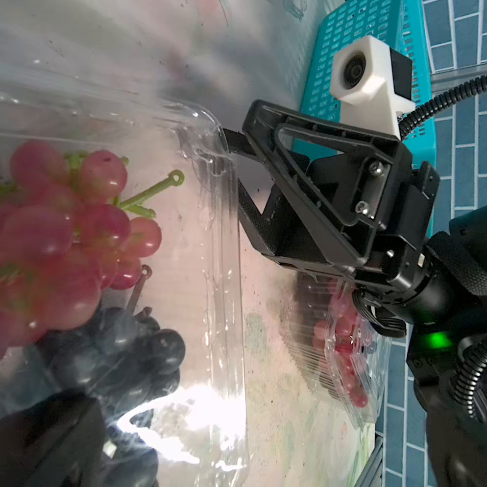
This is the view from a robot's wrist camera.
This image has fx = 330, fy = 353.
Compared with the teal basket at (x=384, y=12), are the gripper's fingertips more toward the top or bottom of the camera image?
The gripper's fingertips are closer to the bottom edge than the teal basket at (x=384, y=12).
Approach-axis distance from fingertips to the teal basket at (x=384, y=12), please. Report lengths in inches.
Around 11.8 inches to go.
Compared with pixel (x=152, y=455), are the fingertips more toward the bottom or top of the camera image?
The fingertips are closer to the top edge than pixel (x=152, y=455).
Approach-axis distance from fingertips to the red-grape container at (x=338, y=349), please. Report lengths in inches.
Around 5.9 inches to go.
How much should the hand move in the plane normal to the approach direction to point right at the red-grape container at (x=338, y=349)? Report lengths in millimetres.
The in-plane displacement from the gripper axis to the red-grape container at (x=338, y=349) amounts to 66 millimetres right and 149 millimetres down.
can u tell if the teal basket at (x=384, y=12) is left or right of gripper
The teal basket at (x=384, y=12)? right.
